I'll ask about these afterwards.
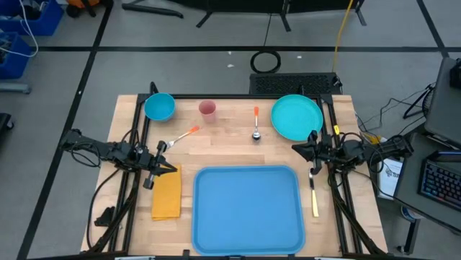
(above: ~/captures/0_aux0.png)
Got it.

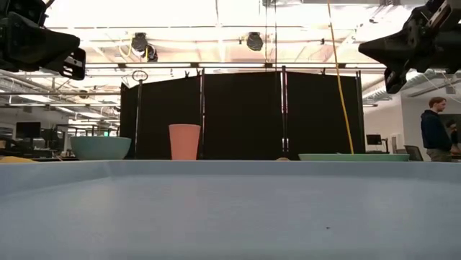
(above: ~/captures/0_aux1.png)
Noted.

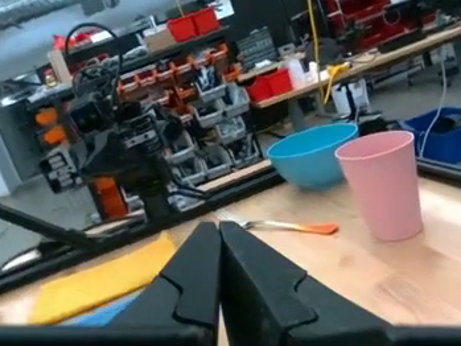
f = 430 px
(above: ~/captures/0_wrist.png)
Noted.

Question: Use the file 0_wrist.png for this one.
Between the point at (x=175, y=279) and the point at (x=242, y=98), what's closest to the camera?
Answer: Measured from the camera, the closer of the point at (x=175, y=279) and the point at (x=242, y=98) is the point at (x=175, y=279).

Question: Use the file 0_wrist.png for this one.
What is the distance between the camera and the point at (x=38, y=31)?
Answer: The depth at the point at (x=38, y=31) is 4.78 meters.

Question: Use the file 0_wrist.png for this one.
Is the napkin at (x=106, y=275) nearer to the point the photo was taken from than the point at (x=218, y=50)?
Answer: yes

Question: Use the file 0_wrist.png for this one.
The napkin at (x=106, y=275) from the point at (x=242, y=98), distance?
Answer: From the napkin at (x=106, y=275) to the point at (x=242, y=98) it is 1.81 meters.

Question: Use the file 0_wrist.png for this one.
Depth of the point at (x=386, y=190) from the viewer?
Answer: The camera sees the point at (x=386, y=190) at a depth of 0.48 meters.

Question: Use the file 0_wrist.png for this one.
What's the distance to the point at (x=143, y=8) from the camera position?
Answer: The depth of the point at (x=143, y=8) is 4.92 meters.

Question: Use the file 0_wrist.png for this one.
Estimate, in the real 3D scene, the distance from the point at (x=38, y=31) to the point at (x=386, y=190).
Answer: The point at (x=38, y=31) and the point at (x=386, y=190) sit about 5.23 meters from each other.

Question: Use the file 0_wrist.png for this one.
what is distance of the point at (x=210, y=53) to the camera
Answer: The distance from the camera to the point at (x=210, y=53) comes out to 2.29 meters.

